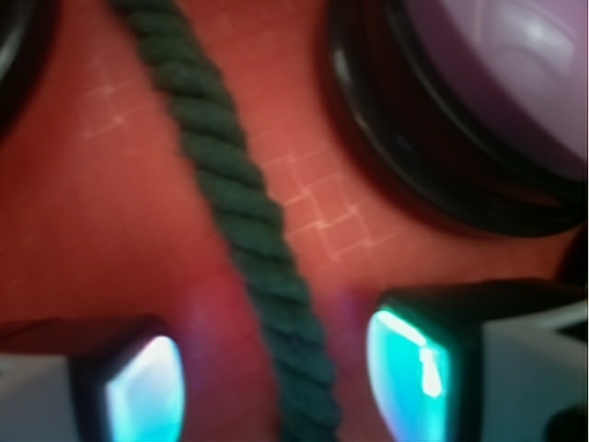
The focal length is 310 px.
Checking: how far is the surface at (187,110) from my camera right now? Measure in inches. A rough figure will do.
2 in

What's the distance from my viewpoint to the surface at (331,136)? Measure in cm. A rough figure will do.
7 cm

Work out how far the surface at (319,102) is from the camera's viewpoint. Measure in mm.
70 mm

